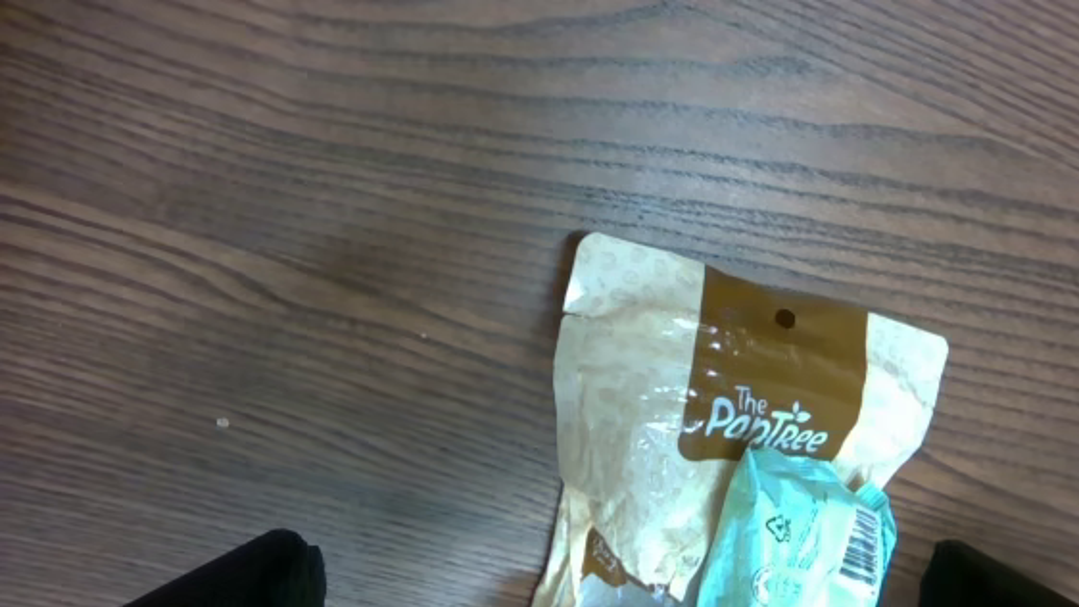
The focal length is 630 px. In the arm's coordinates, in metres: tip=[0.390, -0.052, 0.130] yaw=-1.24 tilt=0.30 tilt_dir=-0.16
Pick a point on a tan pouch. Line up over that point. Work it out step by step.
Tan pouch: pixel (715, 364)
Where the gripper would land: (564, 389)
Error right in the image ≈ 0.048 m
Error up in the image ≈ 0.009 m
Image right, in the arm's axes = (cos(yaw), sin(yaw)) = (cos(-1.24), sin(-1.24)) = (0.325, -0.946)
Image up, in the arm's axes = (-sin(yaw), cos(yaw)) = (0.946, 0.325)
Move = error right · image right + error up · image up = 0.048 · (0.325, -0.946) + 0.009 · (0.946, 0.325) = (0.024, -0.042) m
New position = tip + move = (0.390, -0.052) + (0.024, -0.042) = (0.414, -0.094) m
Length of the move = √(0.024² + (-0.042)²) = 0.048 m
Already lined up (within 0.02 m)? 0.048 ≥ 0.02, so no
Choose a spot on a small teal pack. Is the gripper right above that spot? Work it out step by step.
Small teal pack: pixel (795, 567)
Where the gripper would land: (564, 389)
Error right in the image ≈ 0.072 m
Error up in the image ≈ -0.055 m
Image right, in the arm's axes = (cos(yaw), sin(yaw)) = (cos(-1.24), sin(-1.24)) = (0.325, -0.946)
Image up, in the arm's axes = (-sin(yaw), cos(yaw)) = (0.946, 0.325)
Move = error right · image right + error up · image up = 0.072 · (0.325, -0.946) + (-0.055) · (0.946, 0.325) = (-0.029, -0.086) m
New position = tip + move = (0.390, -0.052) + (-0.029, -0.086) = (0.361, -0.138) m
Length of the move = √((-0.029)² + (-0.086)²) = 0.091 m
Lined up (within 0.02 m)? 0.091 ≥ 0.02, so no
